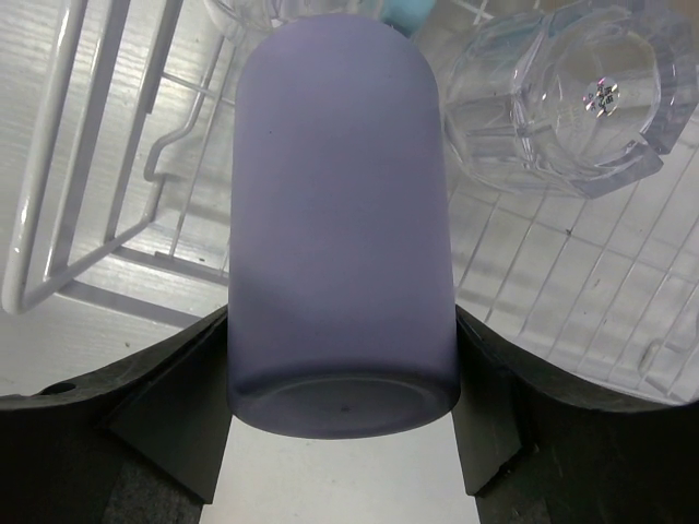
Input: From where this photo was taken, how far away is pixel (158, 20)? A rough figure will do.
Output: 9 in
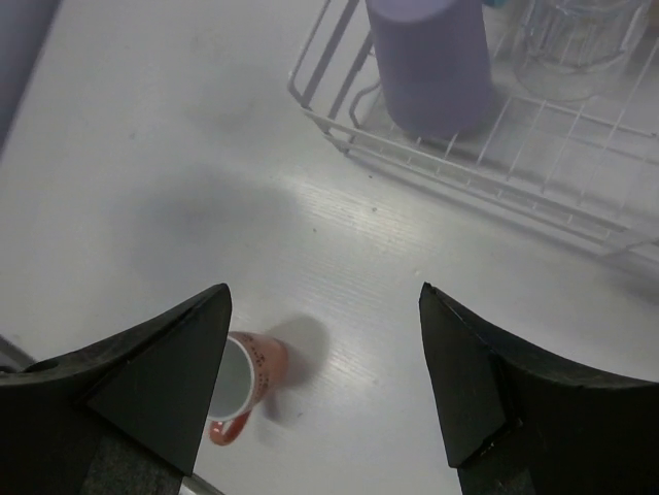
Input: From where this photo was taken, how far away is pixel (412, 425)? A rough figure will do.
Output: 14 in
